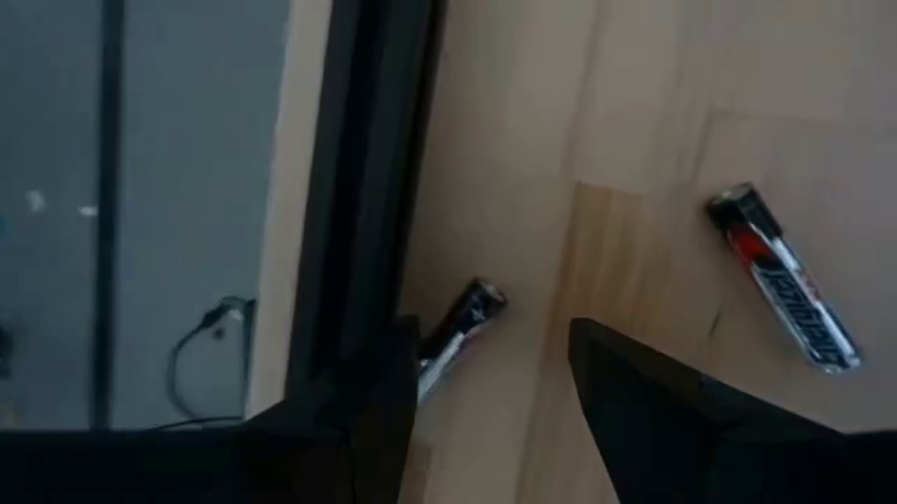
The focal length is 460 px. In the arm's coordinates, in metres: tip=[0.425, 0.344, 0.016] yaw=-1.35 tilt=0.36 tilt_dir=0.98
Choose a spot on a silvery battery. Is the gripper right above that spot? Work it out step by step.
Silvery battery: pixel (456, 333)
Going straight down, the gripper lands at: (496, 331)
Error right in the picture ≈ -0.009 m
Error up in the picture ≈ -0.001 m
Picture right, in the arm's axes = (cos(yaw), sin(yaw)) = (cos(-1.35), sin(-1.35)) = (0.219, -0.976)
Picture up, in the arm's axes = (-sin(yaw), cos(yaw)) = (0.976, 0.219)
Move = error right × picture right + error up × picture up = -0.009 × (0.219, -0.976) + (-0.001) × (0.976, 0.219) = (-0.003, 0.009) m
New position = tip + move = (0.425, 0.344) + (-0.003, 0.009) = (0.422, 0.353) m
Length of the move = √((-0.003)² + 0.009²) = 0.009 m
Lined up (within 0.02 m)? 0.009 < 0.02, so yes
